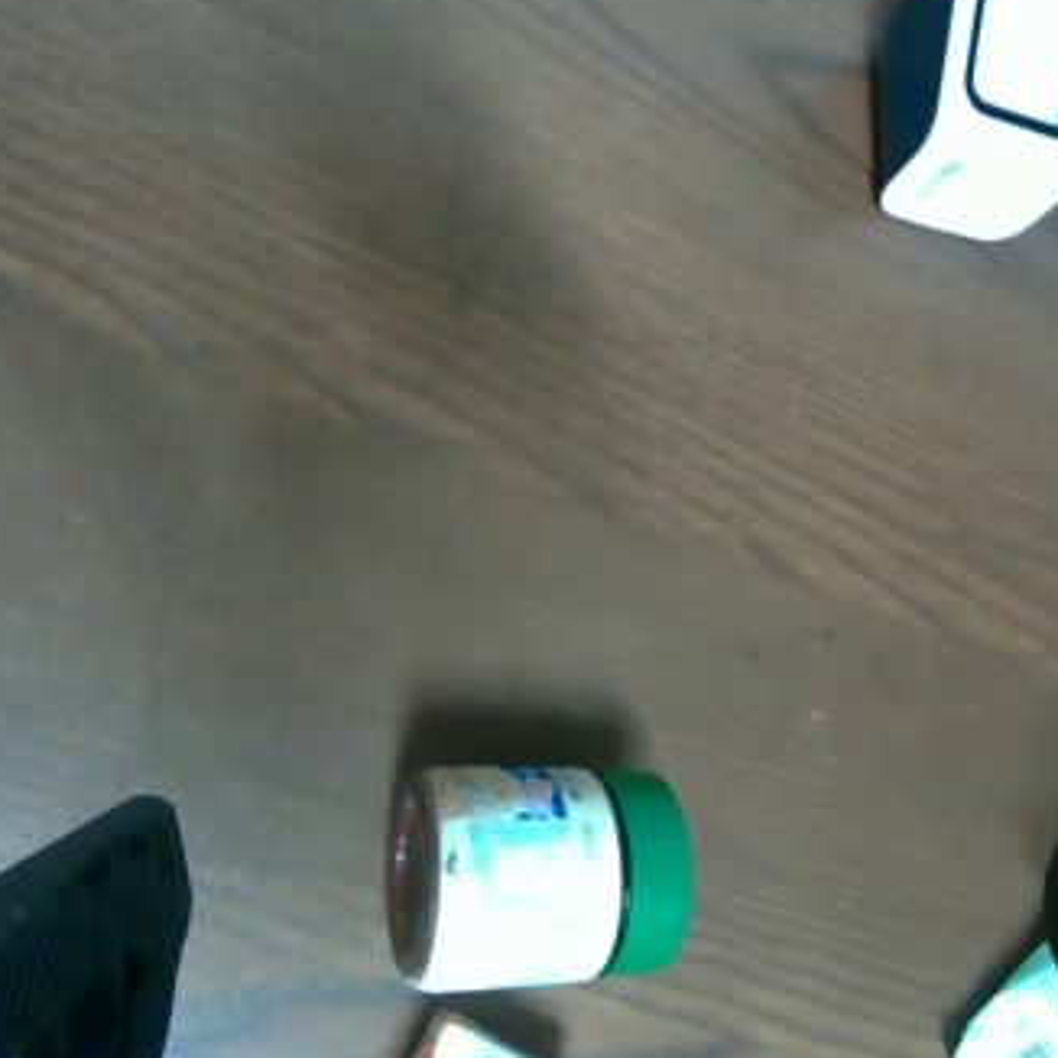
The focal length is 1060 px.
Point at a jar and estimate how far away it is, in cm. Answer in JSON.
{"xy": [543, 874], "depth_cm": 31.3}
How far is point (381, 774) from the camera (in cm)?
36.5
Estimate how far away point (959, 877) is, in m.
0.46
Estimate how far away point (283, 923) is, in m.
0.34
